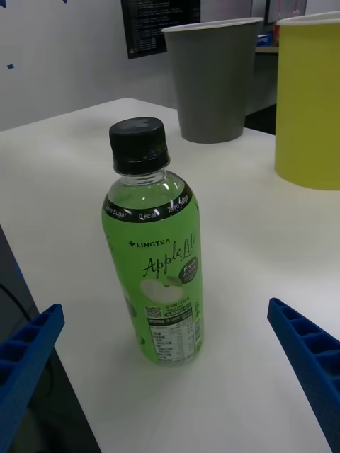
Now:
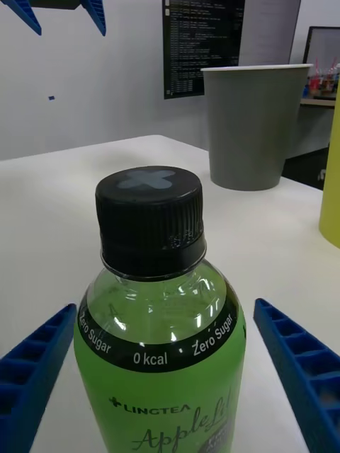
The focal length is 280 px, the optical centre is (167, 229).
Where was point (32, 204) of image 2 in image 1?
[19, 174]
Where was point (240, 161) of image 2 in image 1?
[205, 116]
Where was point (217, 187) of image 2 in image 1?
[186, 142]
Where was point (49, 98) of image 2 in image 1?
[8, 66]
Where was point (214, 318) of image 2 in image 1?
[178, 195]
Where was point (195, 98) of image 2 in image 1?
[160, 55]
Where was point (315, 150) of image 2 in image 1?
hidden
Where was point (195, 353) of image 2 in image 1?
[169, 211]
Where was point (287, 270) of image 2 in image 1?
[247, 203]
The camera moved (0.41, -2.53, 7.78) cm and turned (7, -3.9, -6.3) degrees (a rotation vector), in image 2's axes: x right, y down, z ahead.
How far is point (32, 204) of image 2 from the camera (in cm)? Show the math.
In image 1: (19, 174)
Lens distortion: small
Without the rotation = (19, 174) rotated by (-7, 3.9, 6.3) degrees = (50, 196)
Shift in x = 50 - 32 = 18 px
Pixels from centre = 50 - 167 = -117 px
Depth = (focal length × move right - pixels from centre × move ahead) / shift = (280 × 0.41 - (-117) × 7.78) / 18 = (114.8 - (-910.26)) / 18 = 1025.06 / 18 = 56.9 cm
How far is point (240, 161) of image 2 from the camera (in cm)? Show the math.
In image 1: (205, 116)
Lens distortion: small
Without the rotation = (205, 116) rotated by (-7, 3.9, 6.3) degrees = (233, 159)
Shift in x = 233 - 240 = -7 px, too small to triangulate
Depth by eye ≈ 55.3 cm
